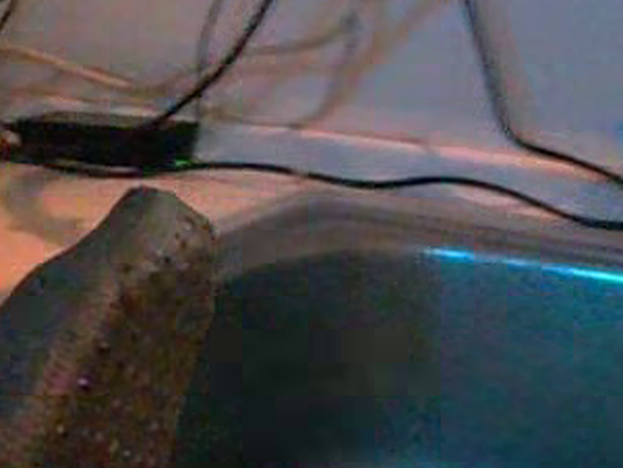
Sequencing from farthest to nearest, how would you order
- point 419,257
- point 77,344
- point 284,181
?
point 284,181 > point 419,257 > point 77,344

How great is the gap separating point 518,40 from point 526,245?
13.8 cm

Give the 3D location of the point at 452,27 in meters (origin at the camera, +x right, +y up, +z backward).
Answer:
(0.095, 0.140, -0.557)

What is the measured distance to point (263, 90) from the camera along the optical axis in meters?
0.65

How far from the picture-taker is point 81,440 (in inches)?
2.80

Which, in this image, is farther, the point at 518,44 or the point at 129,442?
the point at 518,44

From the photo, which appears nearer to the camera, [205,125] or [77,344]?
[77,344]

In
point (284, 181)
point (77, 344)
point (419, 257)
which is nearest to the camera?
point (77, 344)

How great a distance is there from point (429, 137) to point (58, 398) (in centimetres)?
54.4

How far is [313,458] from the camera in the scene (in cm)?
53.1

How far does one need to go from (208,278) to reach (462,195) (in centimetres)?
50.4

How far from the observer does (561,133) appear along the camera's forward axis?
54.0 centimetres

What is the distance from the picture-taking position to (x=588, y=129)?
0.53 m

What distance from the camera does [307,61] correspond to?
626 mm

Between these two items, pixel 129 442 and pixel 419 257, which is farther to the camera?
pixel 419 257

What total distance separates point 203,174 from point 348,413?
22.2 centimetres

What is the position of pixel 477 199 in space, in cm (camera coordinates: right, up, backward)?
(11.6, 2.4, -58.2)

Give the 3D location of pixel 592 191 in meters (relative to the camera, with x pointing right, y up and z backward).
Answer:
(0.184, 0.027, -0.533)

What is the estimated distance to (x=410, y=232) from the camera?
0.54 m

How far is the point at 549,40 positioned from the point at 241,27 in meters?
0.24

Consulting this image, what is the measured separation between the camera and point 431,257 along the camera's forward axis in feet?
1.67

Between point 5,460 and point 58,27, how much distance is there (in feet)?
2.43

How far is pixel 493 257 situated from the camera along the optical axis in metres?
0.49
